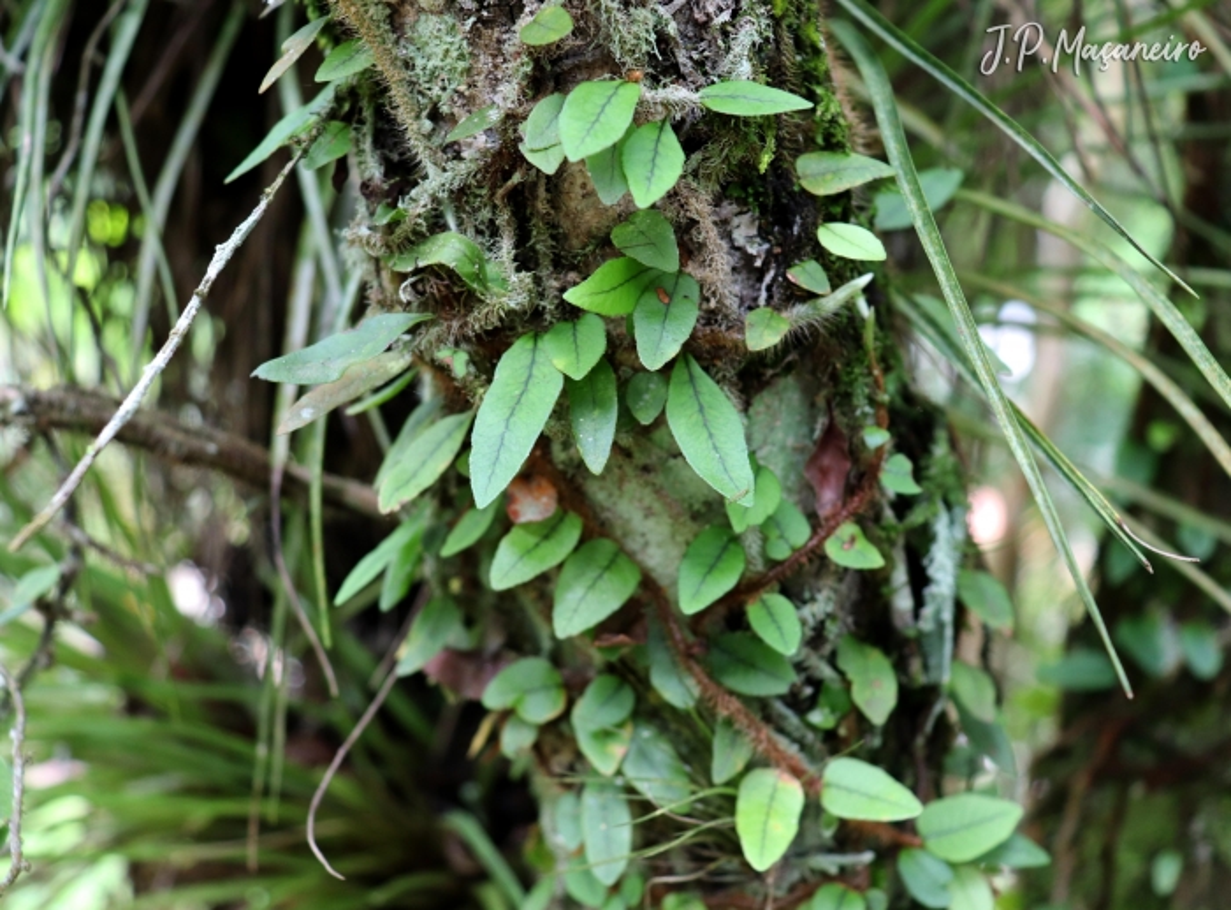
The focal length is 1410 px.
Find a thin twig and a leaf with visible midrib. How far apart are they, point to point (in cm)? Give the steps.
Thin twig: pixel (157, 363), depth ≈ 35.7 cm
Leaf with visible midrib: pixel (338, 351), depth ≈ 37.9 cm
Gap across the image ≈ 4.2 cm
Depth gap = 37.9 - 35.7 = 2.2 cm
Straight-line distance = √(gap across the image² + depth gap²) = √(4.2² + 2.2²) = 4.7 cm
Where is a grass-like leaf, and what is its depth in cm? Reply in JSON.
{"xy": [962, 312], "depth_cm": 38.0}
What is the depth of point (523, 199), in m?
0.39
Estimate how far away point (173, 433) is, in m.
0.51
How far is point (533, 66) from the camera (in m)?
0.37
